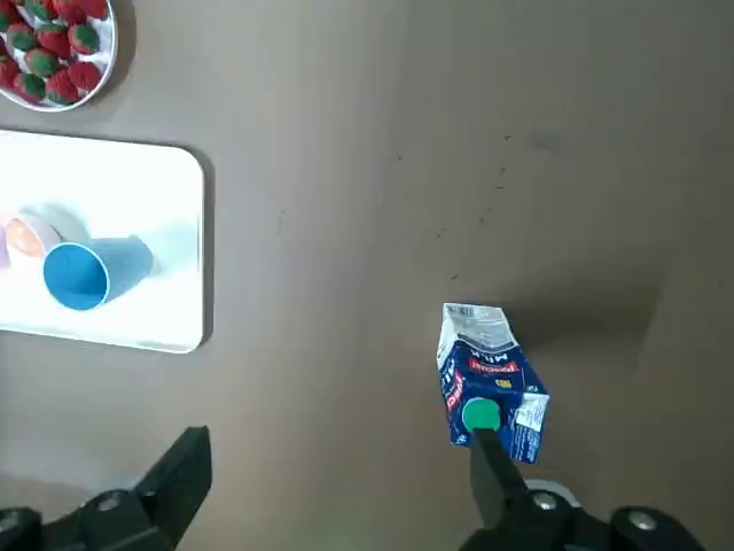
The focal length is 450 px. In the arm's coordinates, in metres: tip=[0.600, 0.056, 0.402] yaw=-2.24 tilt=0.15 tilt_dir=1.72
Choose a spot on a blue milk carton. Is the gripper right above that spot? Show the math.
Blue milk carton: pixel (493, 390)
Going straight down, the gripper lands at: (395, 250)
Offset right in the picture ≈ 0.092 m
Offset up in the picture ≈ -0.089 m
Picture right, in the arm's axes = (cos(yaw), sin(yaw)) = (cos(-2.24), sin(-2.24)) = (-0.620, -0.784)
Picture up, in the arm's axes = (-sin(yaw), cos(yaw)) = (0.784, -0.620)
Move = offset right * picture right + offset up * picture up = 0.092 * (-0.620, -0.784) + (-0.089) * (0.784, -0.620) = (-0.127, -0.017) m
Target = tip + move = (0.600, 0.056) + (-0.127, -0.017) = (0.473, 0.039) m
Length of the move = sqrt((-0.127)^2 + (-0.017)^2) = 0.128 m
Lined up (within 0.02 m)? 0.128 >= 0.02, so no
